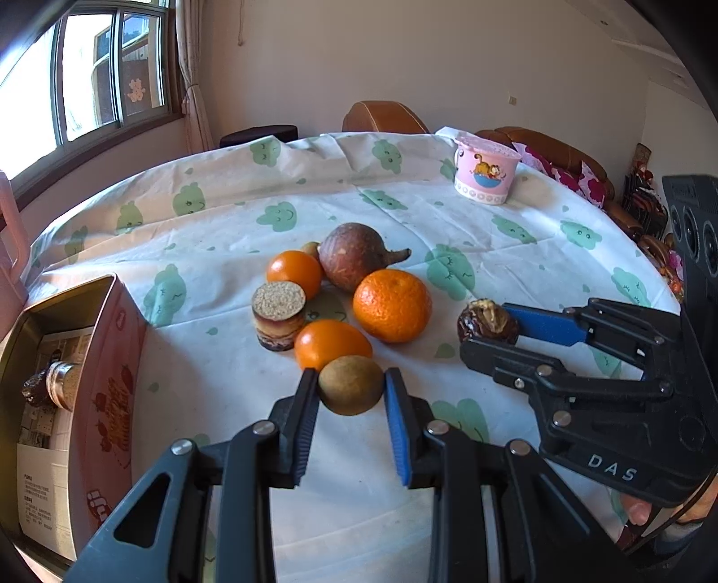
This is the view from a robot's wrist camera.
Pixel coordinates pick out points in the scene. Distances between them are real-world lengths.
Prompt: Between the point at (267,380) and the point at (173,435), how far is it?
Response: 6.5cm

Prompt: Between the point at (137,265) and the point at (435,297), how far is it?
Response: 27.9cm

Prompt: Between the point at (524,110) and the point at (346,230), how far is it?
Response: 309.3cm

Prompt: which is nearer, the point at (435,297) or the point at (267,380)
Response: the point at (267,380)

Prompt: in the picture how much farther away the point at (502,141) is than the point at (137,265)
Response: 158.8cm

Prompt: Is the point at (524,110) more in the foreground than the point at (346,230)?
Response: no

